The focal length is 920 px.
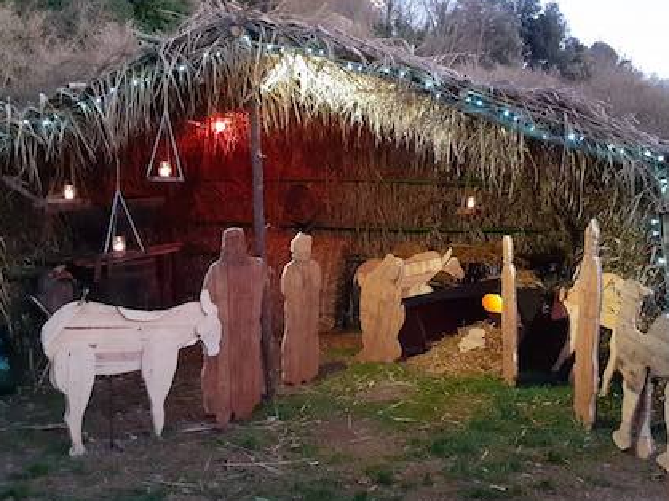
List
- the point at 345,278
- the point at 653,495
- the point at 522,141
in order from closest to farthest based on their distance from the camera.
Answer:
the point at 653,495 → the point at 522,141 → the point at 345,278

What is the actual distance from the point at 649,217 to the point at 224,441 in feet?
11.3

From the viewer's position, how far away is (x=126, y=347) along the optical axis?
6.03 meters

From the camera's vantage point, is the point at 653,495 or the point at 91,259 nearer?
the point at 653,495

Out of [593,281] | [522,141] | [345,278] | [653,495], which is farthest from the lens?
[345,278]

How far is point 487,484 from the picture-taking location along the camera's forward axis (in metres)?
5.30

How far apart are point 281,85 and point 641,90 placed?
19260 millimetres

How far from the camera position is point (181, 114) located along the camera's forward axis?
8.64 metres

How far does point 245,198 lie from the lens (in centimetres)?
1089

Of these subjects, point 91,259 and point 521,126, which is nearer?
point 521,126

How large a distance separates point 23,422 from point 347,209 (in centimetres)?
488

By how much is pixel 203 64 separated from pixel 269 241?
410 cm

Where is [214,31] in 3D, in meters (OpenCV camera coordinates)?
(-0.88, -1.62, 6.80)

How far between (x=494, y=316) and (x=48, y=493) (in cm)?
512

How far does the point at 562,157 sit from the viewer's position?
7618mm

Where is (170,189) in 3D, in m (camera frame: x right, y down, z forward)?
(-1.94, -0.73, 10.92)

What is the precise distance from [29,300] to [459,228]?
467 cm

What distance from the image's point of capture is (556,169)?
27.1 ft

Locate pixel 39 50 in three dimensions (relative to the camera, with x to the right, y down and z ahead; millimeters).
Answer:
(-5834, -3964, 18358)

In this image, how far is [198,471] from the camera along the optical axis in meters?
5.63

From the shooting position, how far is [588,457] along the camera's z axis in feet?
18.8

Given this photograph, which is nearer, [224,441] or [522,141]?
[224,441]

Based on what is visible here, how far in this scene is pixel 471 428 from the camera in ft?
21.0
